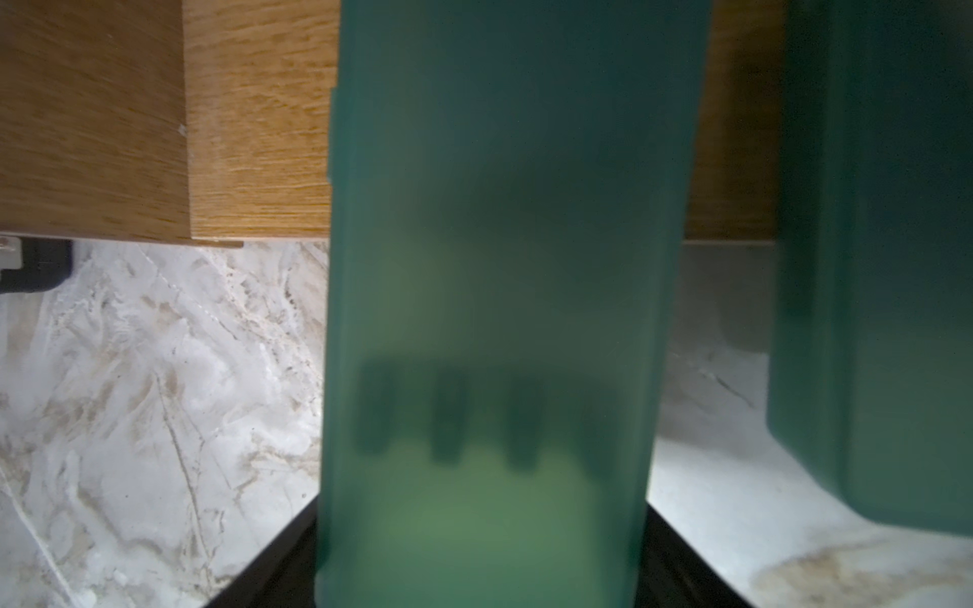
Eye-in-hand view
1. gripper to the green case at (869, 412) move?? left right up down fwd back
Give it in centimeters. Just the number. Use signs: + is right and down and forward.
+7.5, -4.1, -1.2
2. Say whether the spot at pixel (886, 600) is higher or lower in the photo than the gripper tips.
lower
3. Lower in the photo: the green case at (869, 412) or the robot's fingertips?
the robot's fingertips
